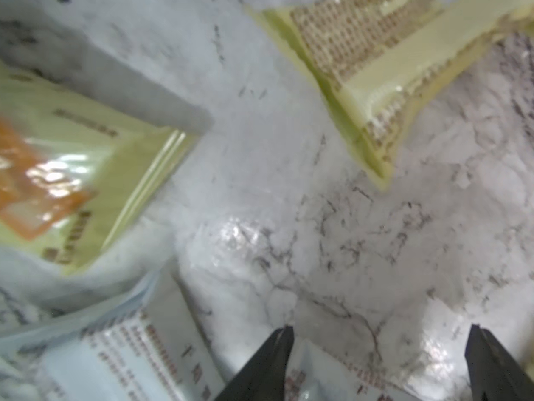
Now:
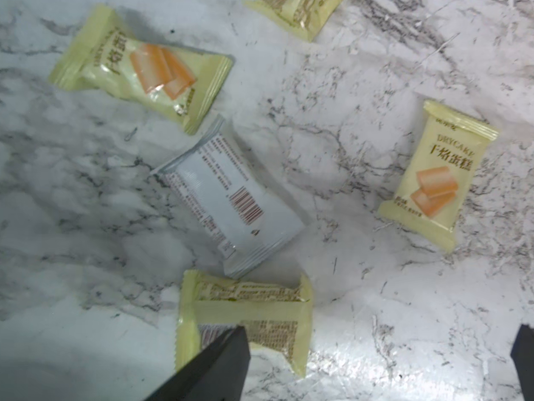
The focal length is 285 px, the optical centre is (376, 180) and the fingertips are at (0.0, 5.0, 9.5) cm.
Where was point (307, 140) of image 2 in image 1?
[319, 324]
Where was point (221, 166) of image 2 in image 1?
[137, 376]
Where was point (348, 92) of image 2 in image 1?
[422, 259]
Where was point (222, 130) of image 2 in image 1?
[150, 296]
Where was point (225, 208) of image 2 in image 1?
out of view
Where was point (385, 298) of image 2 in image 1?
out of view
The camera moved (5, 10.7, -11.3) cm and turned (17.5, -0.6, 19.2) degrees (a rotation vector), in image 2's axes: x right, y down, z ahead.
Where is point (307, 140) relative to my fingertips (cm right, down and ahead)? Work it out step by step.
Match in image 1: (319, 324)
Lens distortion: small
With the camera's turn undone = (319, 324) rotated by (-17.5, 0.6, -19.2) degrees = (388, 471)
Parallax in y = 471 - 140 = 331 px
Pixels from centre = 471 - 180 = 291 px
Depth = (focal length * move down - pixels from centre * move ahead) / parallax = (285 * 10.7 - 291 * (-11.3)) / 331 = (3049.5 - (-3288.3)) / 331 = 6337.8 / 331 = 19.1 cm
Right of the camera ~ -4.7 cm
Down from the camera ~ -2.5 cm
From the fingertips = (right, down, depth) - fingertips = (-4.7, -2.5, 19.1) - (0.0, 5.0, 9.5) = (-4.7, -7.5, 9.6) cm
Between the fingers? no
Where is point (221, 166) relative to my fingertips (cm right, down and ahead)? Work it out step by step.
Match in image 1: (137, 376)
Lens distortion: small
With the camera's turn undone = (137, 376) rotated by (-17.5, 0.6, -19.2) degrees = (173, 651)
Parallax in y = 651 - 166 = 485 px
Pixels from centre = 651 - 180 = 471 px
Depth = (focal length * move down - pixels from centre * move ahead) / parallax = (285 * 10.7 - 471 * (-11.3)) / 485 = (3049.5 - (-5322.3)) / 485 = 8371.8 / 485 = 17.3 cm
Right of the camera = (x - centre x) * depth / focal length = (221 - 376) * 17.3 / 285 = -9.4 cm
Down from the camera = (y - centre y) * depth / focal length = (166 - 180) * 17.3 / 285 = -0.8 cm
From the fingertips = (right, down, depth) - fingertips = (-9.4, -0.8, 17.3) - (0.0, 5.0, 9.5) = (-9.4, -5.8, 7.8) cm
Between the fingers? no
